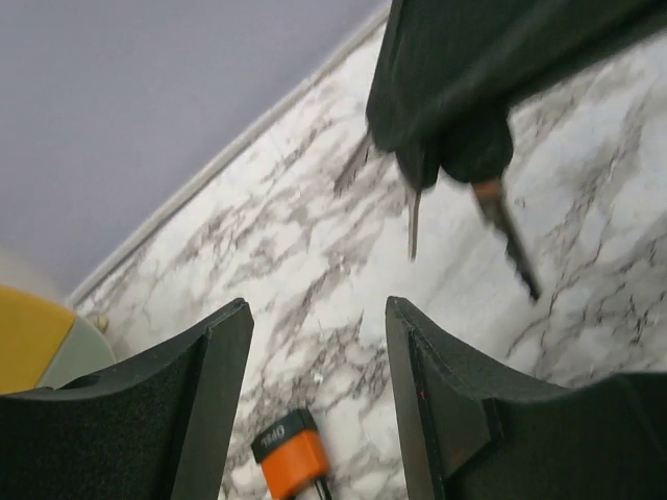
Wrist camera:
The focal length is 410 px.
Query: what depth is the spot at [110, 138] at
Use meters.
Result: 0.475 meters
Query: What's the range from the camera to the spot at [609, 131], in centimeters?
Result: 25.6 centimeters
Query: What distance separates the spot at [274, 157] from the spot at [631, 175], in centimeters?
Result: 32.7 centimeters
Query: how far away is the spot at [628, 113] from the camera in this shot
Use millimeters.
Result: 254 millimeters
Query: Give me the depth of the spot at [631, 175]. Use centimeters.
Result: 23.8 centimeters
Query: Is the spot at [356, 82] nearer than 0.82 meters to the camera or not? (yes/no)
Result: Yes
